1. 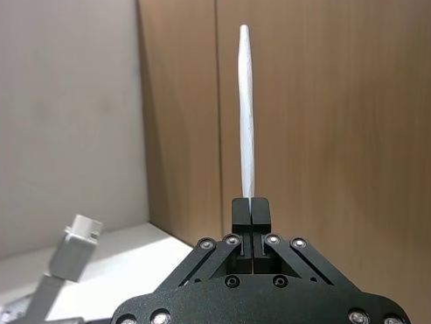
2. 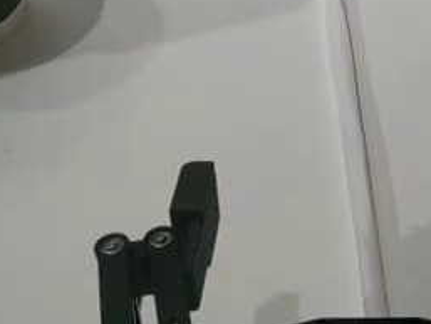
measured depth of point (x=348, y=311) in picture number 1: 11 centimeters.
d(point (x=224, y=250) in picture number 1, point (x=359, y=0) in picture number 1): 40 centimeters.
